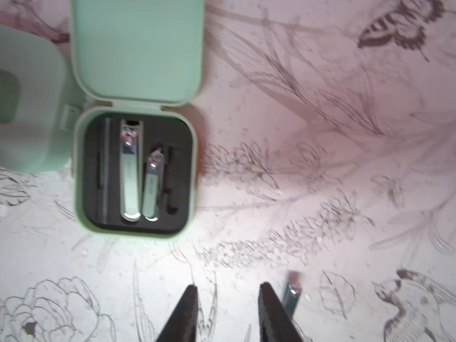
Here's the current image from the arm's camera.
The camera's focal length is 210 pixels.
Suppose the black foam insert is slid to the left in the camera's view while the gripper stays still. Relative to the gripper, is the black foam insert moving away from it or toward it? away from it
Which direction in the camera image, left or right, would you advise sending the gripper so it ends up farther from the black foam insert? right
